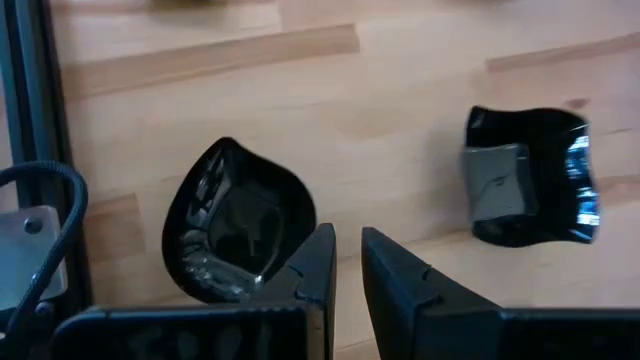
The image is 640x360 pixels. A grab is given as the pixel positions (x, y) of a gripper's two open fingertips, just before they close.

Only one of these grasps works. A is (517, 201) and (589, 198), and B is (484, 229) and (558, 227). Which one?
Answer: A

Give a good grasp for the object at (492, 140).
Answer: [[493, 91], [509, 170]]

